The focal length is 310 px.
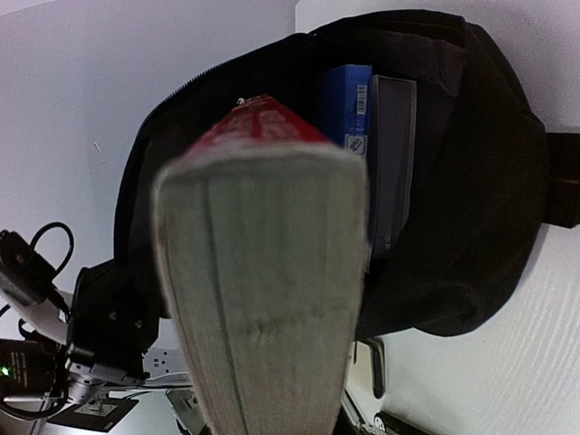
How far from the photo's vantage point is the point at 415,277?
16.4 cm

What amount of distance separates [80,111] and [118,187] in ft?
0.660

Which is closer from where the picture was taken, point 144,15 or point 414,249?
point 414,249

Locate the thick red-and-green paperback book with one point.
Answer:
[263,271]

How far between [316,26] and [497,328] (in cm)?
54.5

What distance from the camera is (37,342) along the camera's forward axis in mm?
206

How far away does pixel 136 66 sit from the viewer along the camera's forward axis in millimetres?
583

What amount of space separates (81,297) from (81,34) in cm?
65.7

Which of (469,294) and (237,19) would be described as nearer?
(469,294)

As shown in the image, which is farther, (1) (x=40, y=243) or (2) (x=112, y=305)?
(1) (x=40, y=243)

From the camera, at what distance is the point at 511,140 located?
131 millimetres

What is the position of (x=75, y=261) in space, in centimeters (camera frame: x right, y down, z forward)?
(-51.4, 10.7, 65.2)

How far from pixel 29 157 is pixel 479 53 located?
829 millimetres

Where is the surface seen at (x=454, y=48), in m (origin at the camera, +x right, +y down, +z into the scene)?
(0.101, -0.101, 0.147)

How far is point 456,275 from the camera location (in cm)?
15.8

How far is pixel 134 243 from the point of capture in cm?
19.4

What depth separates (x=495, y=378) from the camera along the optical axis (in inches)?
7.08

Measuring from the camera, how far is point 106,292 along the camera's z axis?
0.191 m
